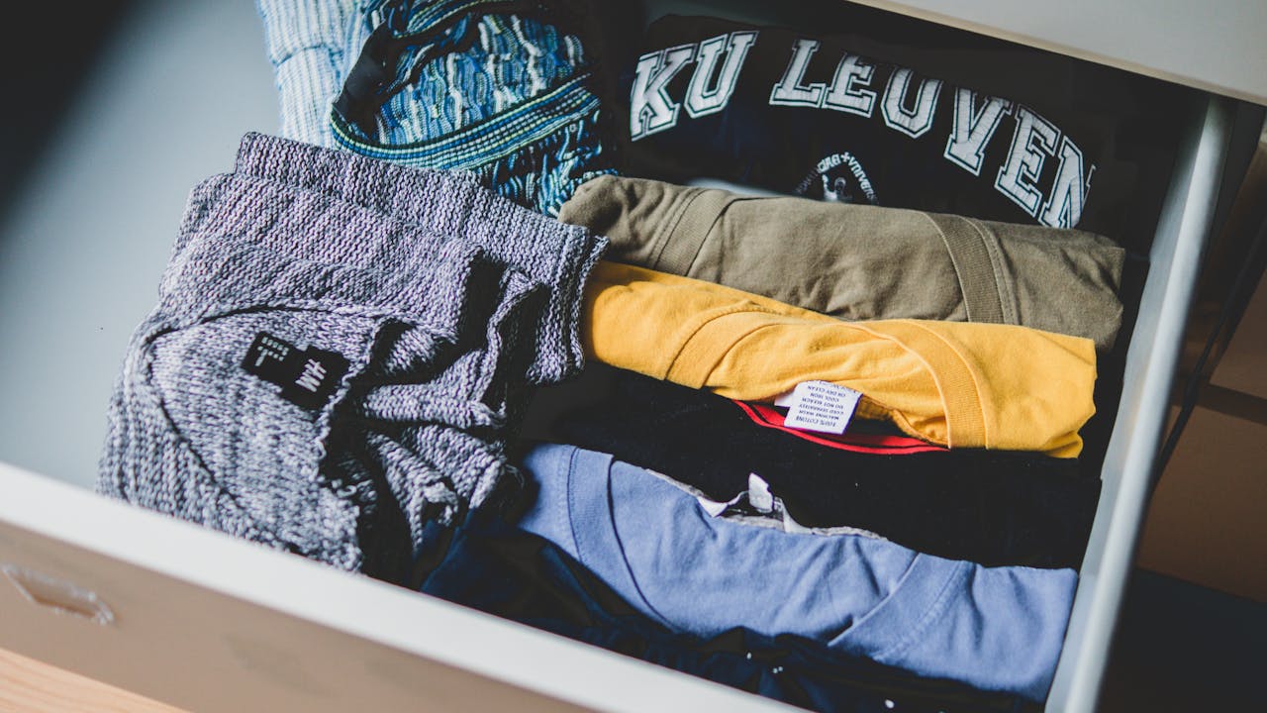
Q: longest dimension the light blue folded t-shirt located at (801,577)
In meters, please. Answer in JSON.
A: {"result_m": 0.281}
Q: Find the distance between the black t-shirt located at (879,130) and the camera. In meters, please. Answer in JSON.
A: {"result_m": 0.856}
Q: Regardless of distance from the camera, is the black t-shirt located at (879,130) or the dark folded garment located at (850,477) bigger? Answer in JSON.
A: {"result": "black t-shirt"}
